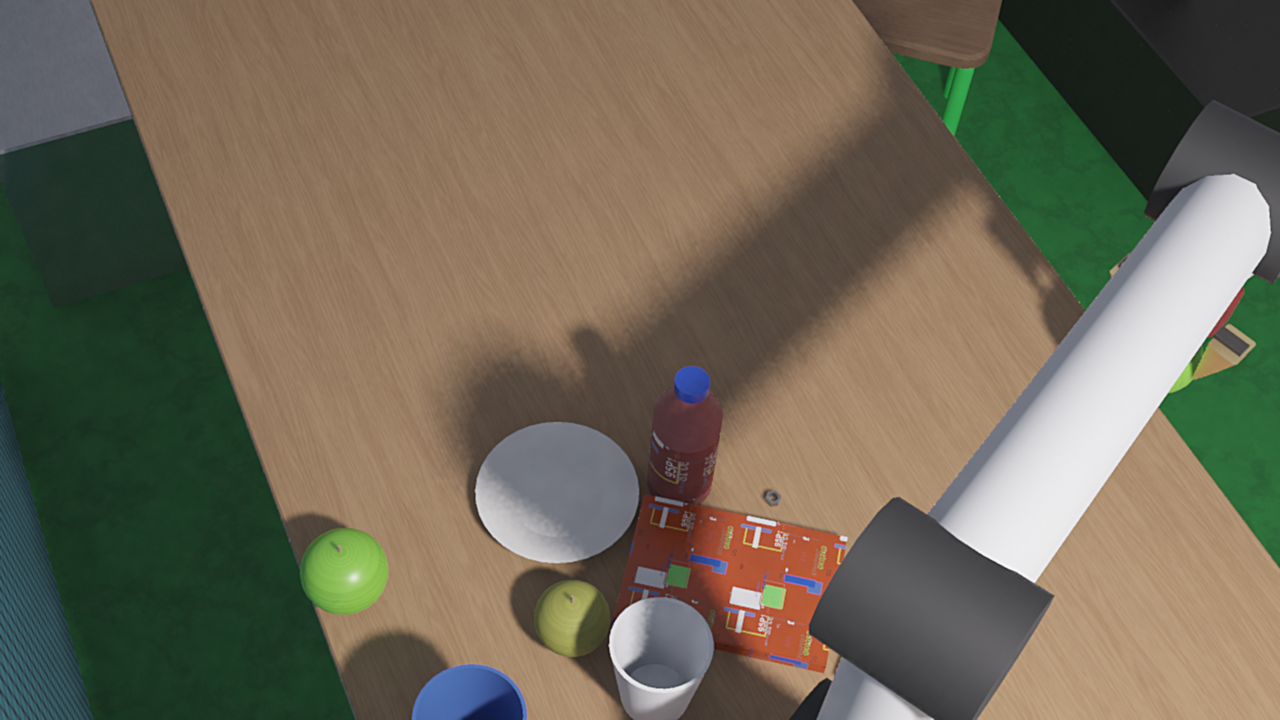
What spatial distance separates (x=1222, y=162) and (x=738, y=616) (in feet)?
1.798

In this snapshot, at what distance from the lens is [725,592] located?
4.615 feet

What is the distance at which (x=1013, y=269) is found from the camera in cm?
165.6

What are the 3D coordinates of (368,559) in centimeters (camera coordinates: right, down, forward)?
(-23.1, 17.0, 135.7)

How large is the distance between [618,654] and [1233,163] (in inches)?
24.33

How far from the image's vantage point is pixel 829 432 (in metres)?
1.529

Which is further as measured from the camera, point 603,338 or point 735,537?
point 603,338

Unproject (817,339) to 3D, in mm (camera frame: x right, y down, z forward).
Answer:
(177, -20, 1592)

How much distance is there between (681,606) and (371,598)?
27.0cm

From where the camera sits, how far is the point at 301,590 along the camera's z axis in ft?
7.847

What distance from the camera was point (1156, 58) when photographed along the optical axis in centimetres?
276.7

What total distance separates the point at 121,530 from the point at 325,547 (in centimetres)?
120.5

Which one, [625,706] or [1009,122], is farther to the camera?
[1009,122]

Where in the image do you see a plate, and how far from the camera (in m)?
(557,492), 1.471 m

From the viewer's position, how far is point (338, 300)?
5.224ft

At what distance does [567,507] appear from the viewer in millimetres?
1463

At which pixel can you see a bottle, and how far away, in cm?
(685, 439), 137.6 cm

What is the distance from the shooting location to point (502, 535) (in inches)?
56.31

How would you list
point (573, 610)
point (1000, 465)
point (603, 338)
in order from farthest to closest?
point (603, 338), point (573, 610), point (1000, 465)
